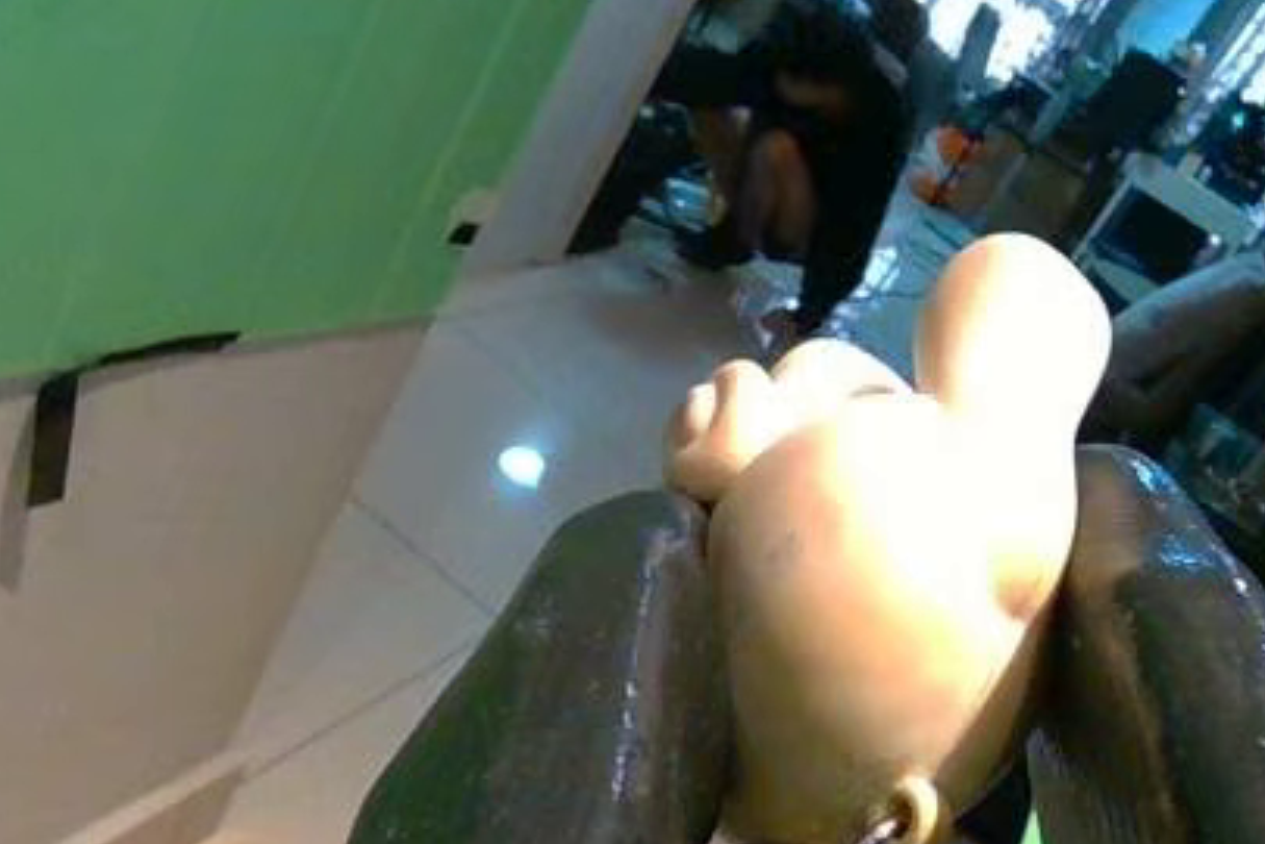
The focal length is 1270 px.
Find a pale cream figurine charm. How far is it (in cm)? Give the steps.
Location: (894, 520)
Edge pixels: (703, 502), (1062, 570)
Apparent size = √((1062 − 703)² + (570 − 502)²) = 365 px
True size ≈ 2.4 cm
Distance from the camera = focal length × true size ÷ apparent size = 1270 × 2.4 ÷ 365 = 8.4 cm
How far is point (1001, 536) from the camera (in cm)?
8.2
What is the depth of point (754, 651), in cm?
8.1
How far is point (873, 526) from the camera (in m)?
0.081
